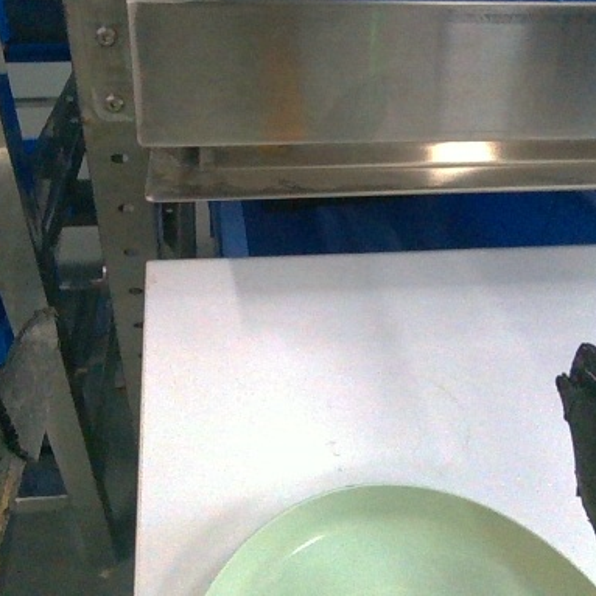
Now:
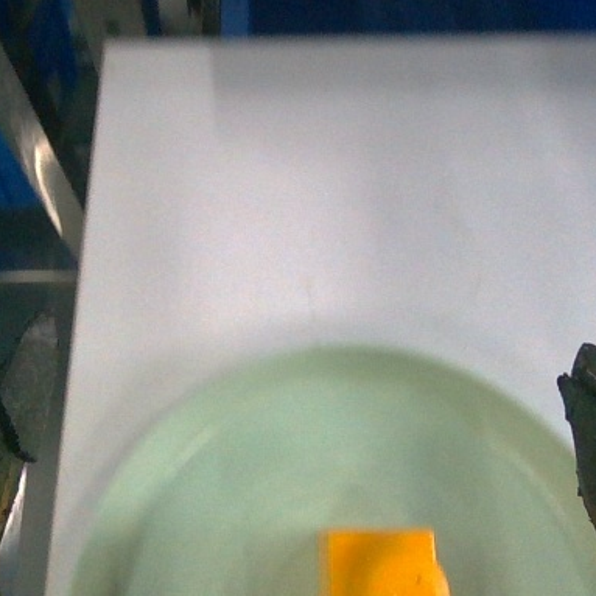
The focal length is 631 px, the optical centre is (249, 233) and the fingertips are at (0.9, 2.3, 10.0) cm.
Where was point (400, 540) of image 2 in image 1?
out of view
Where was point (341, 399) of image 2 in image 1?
[374, 534]
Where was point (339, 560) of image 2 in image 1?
out of view
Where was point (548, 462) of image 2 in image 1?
[553, 579]
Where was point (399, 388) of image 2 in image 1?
[420, 523]
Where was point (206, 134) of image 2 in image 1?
[235, 329]
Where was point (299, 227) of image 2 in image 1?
[319, 398]
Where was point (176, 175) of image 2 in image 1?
[215, 361]
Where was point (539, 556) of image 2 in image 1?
out of view
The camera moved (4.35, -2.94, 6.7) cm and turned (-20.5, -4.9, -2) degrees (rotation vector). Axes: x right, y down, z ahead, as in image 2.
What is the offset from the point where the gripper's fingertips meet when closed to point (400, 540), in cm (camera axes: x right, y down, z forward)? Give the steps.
Match in image 1: out of view, so can't triangulate
Depth by eye ≈ 18.2 cm
Right of the camera ≈ 4.4 cm
Down from the camera ≈ 9.0 cm
From the fingertips = (right, down, depth) - fingertips = (4.4, 9.0, 18.2) - (0.9, 2.3, 10.0) = (3.5, 6.7, 8.2) cm
Would closing now pinch that exact spot? no
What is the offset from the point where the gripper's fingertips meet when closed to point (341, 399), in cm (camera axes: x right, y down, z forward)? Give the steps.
Match in image 1: (374, 534)
Lens distortion: small
Without the rotation = (374, 534) rotated by (20.5, 4.9, 2) degrees = (411, 296)
Shift in y = 296 - 399 = -103 px
Pixels from centre = 296 - 233 = 63 px
Depth = (focal length × move down - pixels from centre × move ahead) / shift = (631 × (-2.94) - 63 × 6.7) / (-103) = (-1855.14 - 422.1) / (-103) = -2277.24 / (-103) = 22.1 cm
Right of the camera = (x - centre x) × depth / focal length = (341 - 249) × 22.1 / 631 = 3.2 cm
Down from the camera = (y - centre y) × depth / focal length = (399 - 233) × 22.1 / 631 = 5.8 cm
From the fingertips = (right, down, depth) - fingertips = (3.2, 5.8, 22.1) - (0.9, 2.3, 10.0) = (2.3, 3.5, 12.1) cm
Would closing now pinch that exact spot? no
